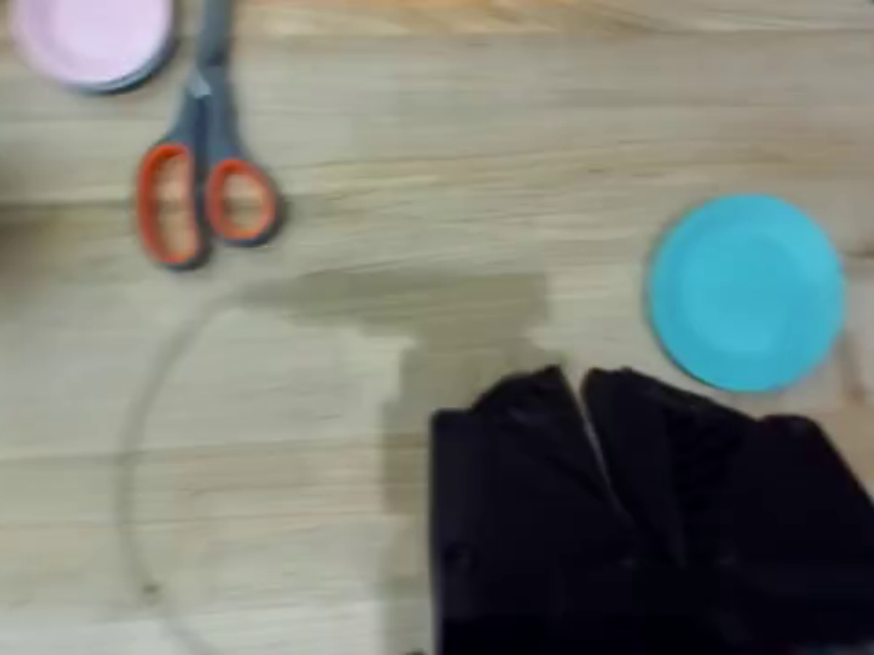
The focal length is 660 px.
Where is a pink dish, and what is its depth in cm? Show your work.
Pixel: (95, 37)
Endpoints: (20, 47), (173, 47)
Size in pixels = 173 - 20 = 153 px
True size ≈ 8.0 cm
Depth = focal length * true size / size in pixels = 660 * 8.0 / 153 = 34.5 cm
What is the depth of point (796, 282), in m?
0.39
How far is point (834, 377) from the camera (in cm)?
39.3
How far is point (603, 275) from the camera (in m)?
0.39
